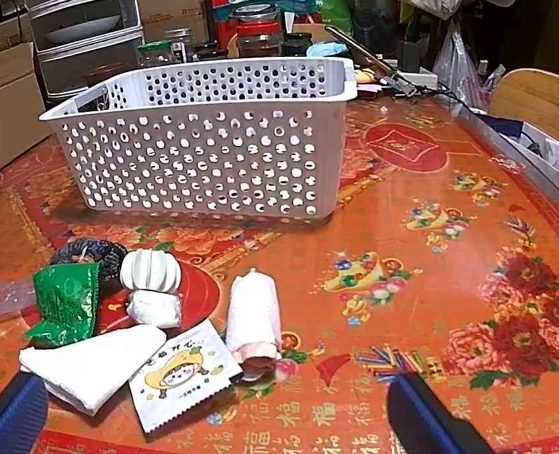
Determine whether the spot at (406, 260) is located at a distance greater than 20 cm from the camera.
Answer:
yep
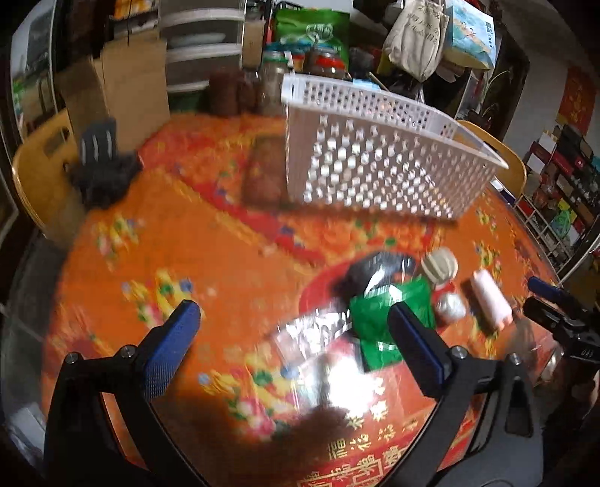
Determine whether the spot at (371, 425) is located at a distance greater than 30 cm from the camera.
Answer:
nope
